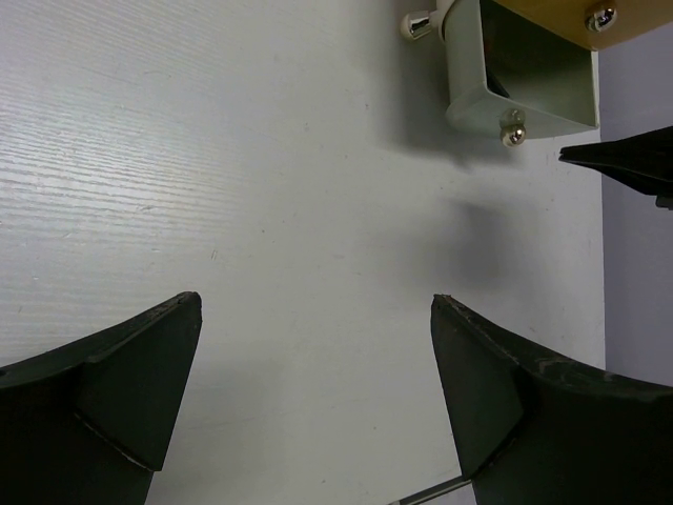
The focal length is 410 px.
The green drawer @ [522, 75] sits 44.2 cm from the camera.
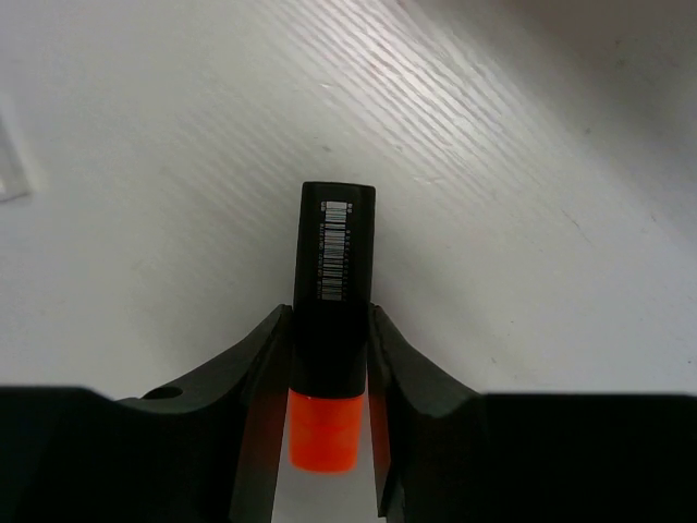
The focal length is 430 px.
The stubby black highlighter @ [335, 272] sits 13.7 cm from the camera.
